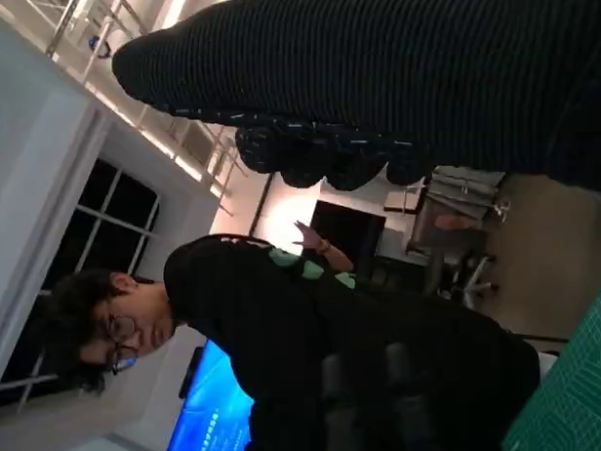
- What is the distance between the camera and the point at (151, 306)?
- 65.6 cm
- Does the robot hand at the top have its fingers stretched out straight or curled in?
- Mostly curled in
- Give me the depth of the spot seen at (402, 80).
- 7.1 cm
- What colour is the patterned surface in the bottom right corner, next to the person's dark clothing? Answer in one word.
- Green
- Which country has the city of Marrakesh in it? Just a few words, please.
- Morocco
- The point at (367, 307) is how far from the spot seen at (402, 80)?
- 53.7 cm
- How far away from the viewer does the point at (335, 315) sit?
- 55.7 cm
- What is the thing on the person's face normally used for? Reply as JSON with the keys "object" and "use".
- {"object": "glasses", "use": "helping someone see clearly"}
